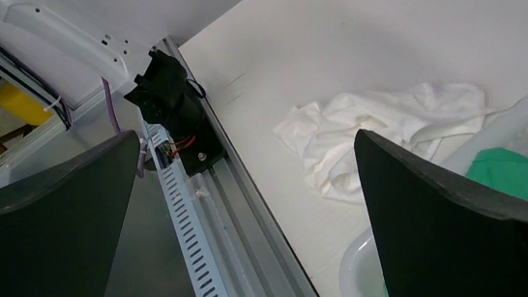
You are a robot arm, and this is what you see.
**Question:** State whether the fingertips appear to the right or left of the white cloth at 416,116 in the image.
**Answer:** Left

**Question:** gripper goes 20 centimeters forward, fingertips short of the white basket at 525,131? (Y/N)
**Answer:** N

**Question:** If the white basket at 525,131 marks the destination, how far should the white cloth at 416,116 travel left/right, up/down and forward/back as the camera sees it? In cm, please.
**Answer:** Right: 4 centimeters / down: 1 centimeter / back: 12 centimeters

